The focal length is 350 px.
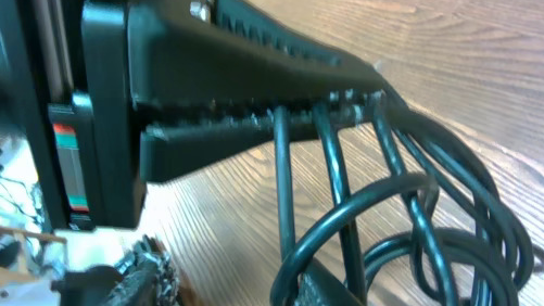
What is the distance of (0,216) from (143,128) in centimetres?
292.2

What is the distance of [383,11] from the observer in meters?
0.51

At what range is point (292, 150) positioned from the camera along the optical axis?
0.47 m

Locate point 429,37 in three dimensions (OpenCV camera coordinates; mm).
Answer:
(195, -144, 452)

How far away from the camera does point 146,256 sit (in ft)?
1.59

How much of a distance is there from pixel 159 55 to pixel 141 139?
23 millimetres

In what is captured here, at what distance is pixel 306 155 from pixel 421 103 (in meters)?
0.14

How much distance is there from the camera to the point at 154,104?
8.4cm

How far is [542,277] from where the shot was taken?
0.966 feet

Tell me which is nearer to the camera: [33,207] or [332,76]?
[332,76]

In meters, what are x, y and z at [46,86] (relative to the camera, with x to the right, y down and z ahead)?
(-0.053, -0.016, 0.077)

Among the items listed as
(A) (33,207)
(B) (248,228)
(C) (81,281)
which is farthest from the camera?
(A) (33,207)

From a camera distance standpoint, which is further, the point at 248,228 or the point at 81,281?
the point at 248,228

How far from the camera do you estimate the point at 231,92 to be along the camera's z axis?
8.9cm

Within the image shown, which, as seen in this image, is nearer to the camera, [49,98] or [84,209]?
[49,98]

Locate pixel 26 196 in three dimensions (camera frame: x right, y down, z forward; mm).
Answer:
(-1870, 337, 2527)

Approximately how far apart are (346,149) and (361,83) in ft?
1.08

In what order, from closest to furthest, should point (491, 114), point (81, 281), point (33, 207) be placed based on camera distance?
point (81, 281), point (491, 114), point (33, 207)

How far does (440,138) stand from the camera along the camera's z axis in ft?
0.43

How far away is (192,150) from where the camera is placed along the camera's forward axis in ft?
0.31

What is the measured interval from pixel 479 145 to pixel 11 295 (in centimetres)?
44.6

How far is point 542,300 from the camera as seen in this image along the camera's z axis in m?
0.29

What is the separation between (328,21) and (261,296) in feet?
1.37
